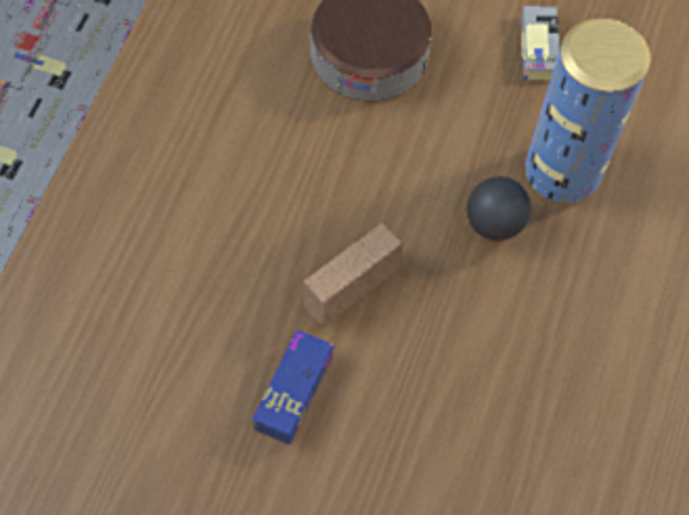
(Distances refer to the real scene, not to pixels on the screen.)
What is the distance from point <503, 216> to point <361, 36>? 17 cm
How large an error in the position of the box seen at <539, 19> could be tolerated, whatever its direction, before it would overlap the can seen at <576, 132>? 5 cm
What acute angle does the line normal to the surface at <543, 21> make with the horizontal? 90°
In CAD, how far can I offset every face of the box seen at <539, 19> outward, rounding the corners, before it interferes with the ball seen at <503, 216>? 10 cm
